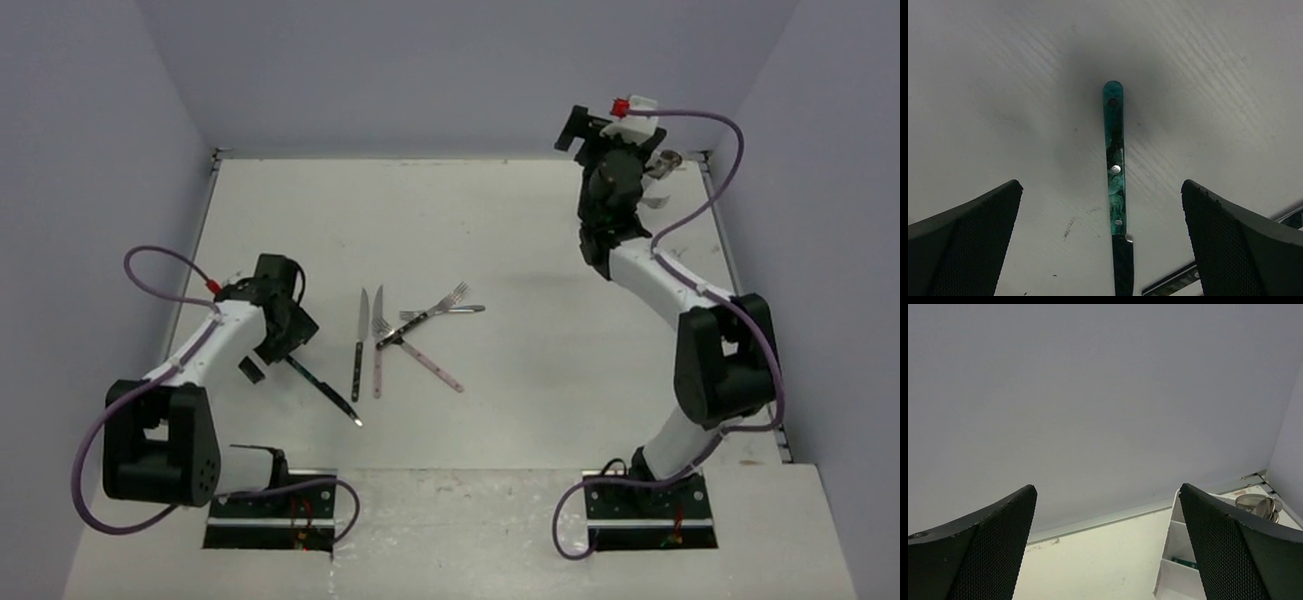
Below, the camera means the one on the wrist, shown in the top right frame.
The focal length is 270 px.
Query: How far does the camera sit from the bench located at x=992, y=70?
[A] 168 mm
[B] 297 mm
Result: A
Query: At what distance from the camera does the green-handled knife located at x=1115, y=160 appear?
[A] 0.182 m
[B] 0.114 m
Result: A
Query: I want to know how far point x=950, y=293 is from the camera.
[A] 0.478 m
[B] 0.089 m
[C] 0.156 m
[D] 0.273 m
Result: B
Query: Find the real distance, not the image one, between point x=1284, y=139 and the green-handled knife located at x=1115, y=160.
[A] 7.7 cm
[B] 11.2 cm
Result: B
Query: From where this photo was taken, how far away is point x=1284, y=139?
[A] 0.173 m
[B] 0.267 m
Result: A
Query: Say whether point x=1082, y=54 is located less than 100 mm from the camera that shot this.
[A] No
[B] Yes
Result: A
